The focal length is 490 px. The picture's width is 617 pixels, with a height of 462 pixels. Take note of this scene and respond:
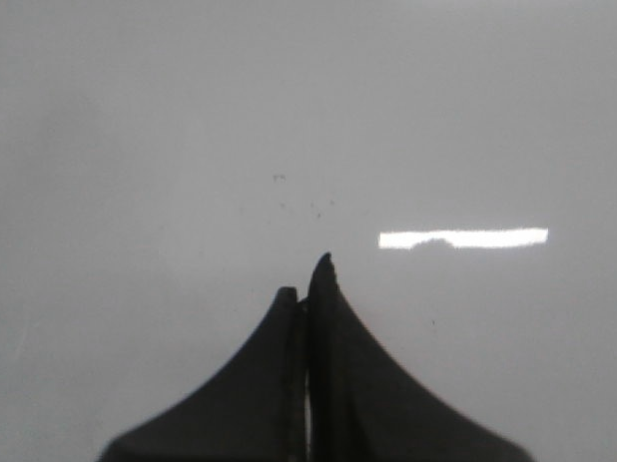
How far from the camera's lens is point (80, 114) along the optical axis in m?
0.39

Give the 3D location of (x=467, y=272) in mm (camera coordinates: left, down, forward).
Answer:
(-115, 30, 357)

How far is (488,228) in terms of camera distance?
35.8 cm

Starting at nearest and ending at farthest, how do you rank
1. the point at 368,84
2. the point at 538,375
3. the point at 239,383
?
the point at 239,383 → the point at 538,375 → the point at 368,84

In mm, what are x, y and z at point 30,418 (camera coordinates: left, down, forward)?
(206, 139, 373)

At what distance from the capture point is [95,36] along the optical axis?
399mm

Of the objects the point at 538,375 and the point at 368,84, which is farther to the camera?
the point at 368,84

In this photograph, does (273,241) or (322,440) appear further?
(273,241)

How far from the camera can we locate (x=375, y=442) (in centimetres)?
6.1

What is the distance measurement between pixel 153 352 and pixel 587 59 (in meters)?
0.39

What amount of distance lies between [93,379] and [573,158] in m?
0.39

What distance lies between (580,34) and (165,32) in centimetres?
32.3

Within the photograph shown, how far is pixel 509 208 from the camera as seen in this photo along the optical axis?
0.36 m

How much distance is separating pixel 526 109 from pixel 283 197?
0.635 ft

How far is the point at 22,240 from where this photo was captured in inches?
15.14

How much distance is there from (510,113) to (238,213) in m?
0.22

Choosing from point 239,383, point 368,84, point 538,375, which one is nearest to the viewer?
point 239,383

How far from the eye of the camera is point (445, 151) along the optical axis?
1.200 ft

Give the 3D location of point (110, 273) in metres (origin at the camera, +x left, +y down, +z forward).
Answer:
(0.151, 0.032, 0.377)

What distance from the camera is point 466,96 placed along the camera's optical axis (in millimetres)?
368

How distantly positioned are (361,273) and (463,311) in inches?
3.03

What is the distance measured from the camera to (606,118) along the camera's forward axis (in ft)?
1.17
